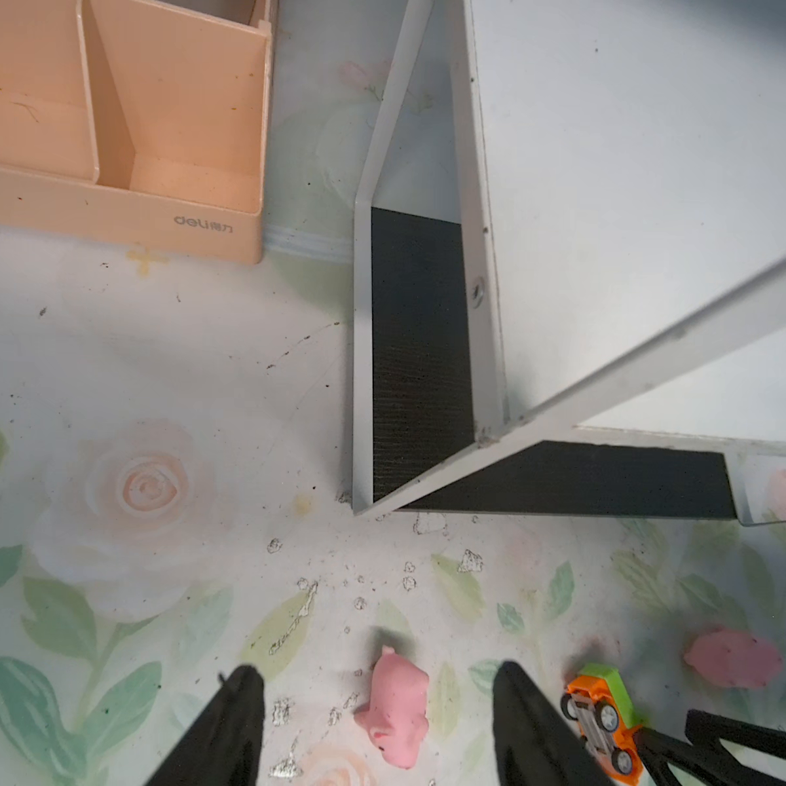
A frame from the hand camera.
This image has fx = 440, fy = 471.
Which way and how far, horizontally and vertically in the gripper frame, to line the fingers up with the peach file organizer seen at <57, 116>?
Left: 6.8 inches; up: 4.7 inches.

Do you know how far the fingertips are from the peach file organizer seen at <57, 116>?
About 12.1 inches.

